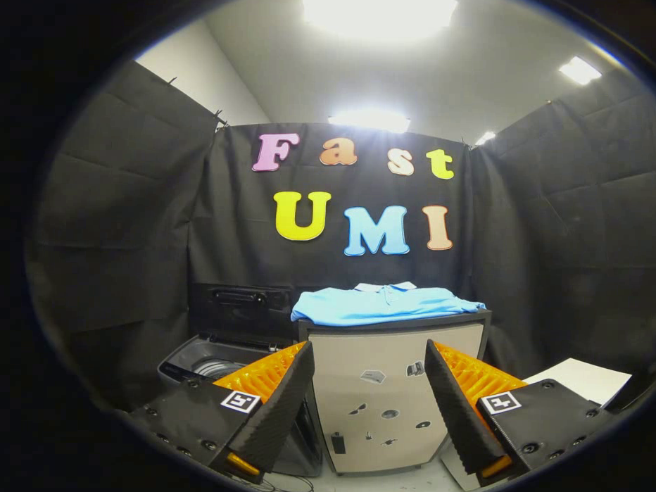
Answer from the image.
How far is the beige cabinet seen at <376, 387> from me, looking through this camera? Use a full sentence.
The beige cabinet seen at <376, 387> lies at roughly 37.2 cm from the camera.

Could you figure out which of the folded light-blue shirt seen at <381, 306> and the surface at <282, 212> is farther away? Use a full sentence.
Of the pair the folded light-blue shirt seen at <381, 306> and the surface at <282, 212>, the one farther out is the surface at <282, 212>.

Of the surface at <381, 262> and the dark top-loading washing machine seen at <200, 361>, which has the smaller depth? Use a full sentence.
Of the surface at <381, 262> and the dark top-loading washing machine seen at <200, 361>, the lower depth value goes to the dark top-loading washing machine seen at <200, 361>.

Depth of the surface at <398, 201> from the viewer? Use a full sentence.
The z-distance from the camera to the surface at <398, 201> is 122.9 cm.

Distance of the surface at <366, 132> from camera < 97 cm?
No

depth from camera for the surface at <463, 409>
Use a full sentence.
From the viewpoint of this photo, the surface at <463, 409> is 5.7 cm away.

